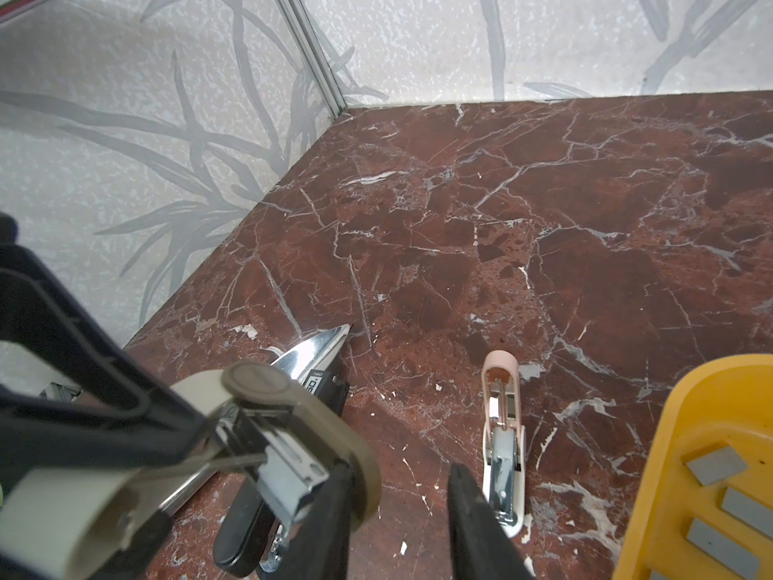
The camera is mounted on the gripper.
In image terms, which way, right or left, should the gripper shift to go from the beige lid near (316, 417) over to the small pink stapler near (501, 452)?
right
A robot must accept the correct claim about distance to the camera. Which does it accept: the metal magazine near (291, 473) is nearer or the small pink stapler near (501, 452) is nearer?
the metal magazine is nearer
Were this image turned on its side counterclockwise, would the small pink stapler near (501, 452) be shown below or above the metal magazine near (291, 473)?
above
